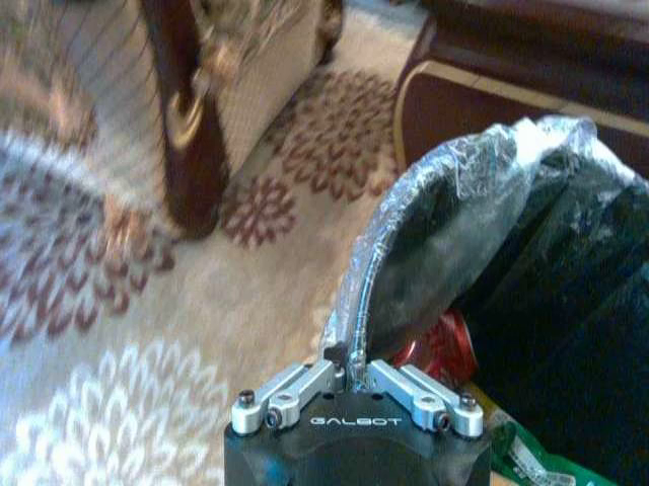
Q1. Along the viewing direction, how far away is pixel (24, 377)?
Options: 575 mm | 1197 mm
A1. 575 mm

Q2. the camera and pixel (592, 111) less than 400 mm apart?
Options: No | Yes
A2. No

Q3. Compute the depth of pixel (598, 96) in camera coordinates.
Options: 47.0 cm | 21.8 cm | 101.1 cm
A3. 47.0 cm

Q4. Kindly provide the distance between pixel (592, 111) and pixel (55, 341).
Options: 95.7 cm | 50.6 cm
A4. 95.7 cm

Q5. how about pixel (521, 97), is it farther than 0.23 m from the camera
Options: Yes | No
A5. Yes

